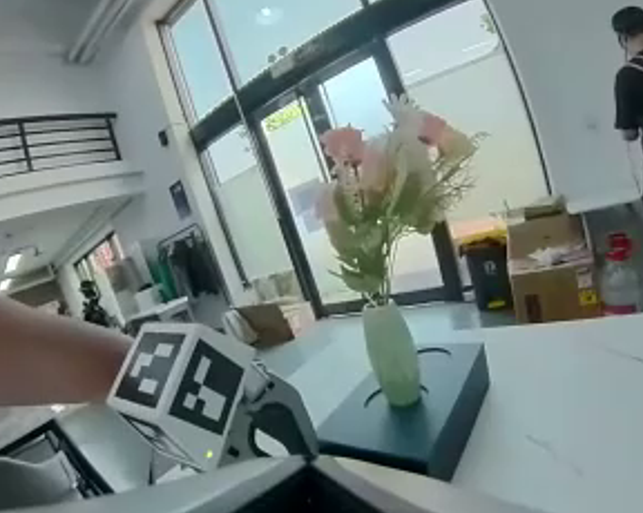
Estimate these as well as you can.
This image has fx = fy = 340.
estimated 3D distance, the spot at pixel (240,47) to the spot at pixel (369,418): 4.16 m
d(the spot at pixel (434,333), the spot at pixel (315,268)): 1.62 m
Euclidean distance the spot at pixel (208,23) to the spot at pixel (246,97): 1.18 m
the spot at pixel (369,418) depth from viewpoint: 0.37 m
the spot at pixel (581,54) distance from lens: 1.84 m
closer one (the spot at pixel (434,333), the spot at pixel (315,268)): the spot at pixel (434,333)
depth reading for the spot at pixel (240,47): 3.50 m
